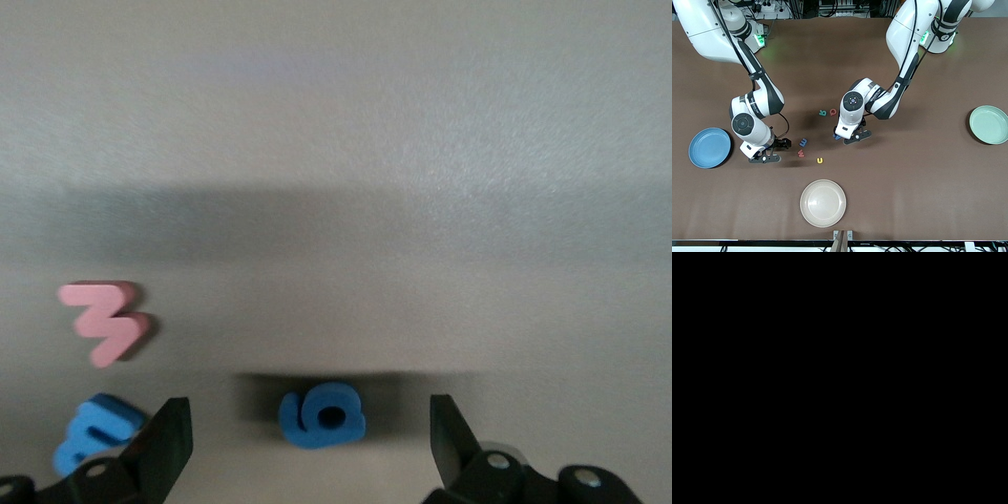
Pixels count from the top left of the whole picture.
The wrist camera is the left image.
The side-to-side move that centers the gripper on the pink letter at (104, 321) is 3.2 inches left.
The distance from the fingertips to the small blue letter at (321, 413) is 0.3 inches.
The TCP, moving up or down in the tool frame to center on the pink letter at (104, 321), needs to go 1.3 inches up.
